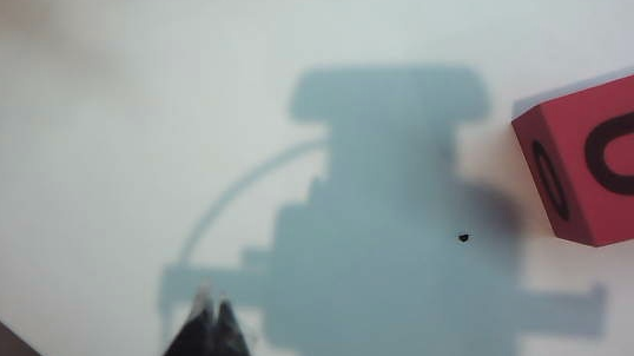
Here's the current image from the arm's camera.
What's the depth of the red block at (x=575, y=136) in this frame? 17.9 centimetres.
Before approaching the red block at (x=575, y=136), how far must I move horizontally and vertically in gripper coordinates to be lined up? 11.0 centimetres to the right, 2.1 centimetres down.
